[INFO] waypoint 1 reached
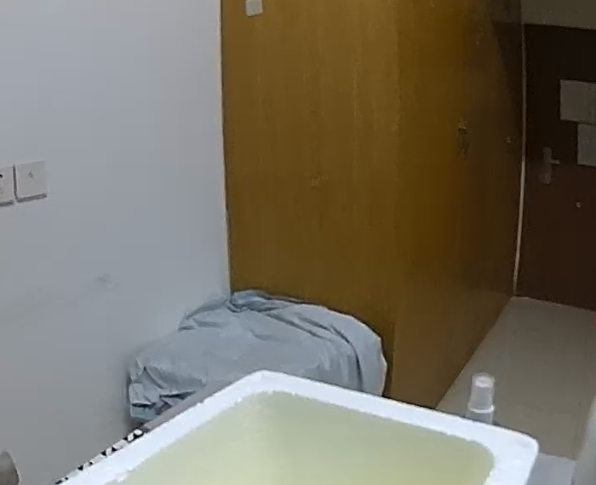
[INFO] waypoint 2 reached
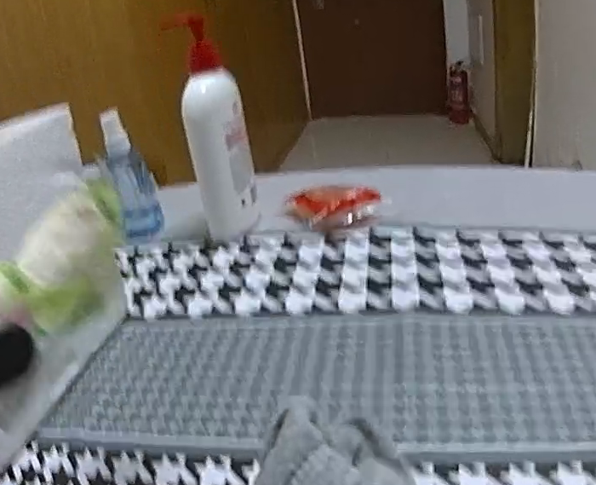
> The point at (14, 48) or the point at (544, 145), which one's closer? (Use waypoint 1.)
the point at (14, 48)
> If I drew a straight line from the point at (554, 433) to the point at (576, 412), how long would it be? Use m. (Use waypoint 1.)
0.25 meters
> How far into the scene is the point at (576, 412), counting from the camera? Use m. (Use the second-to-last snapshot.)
1.98 meters
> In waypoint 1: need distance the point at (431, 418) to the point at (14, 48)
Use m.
1.20 meters
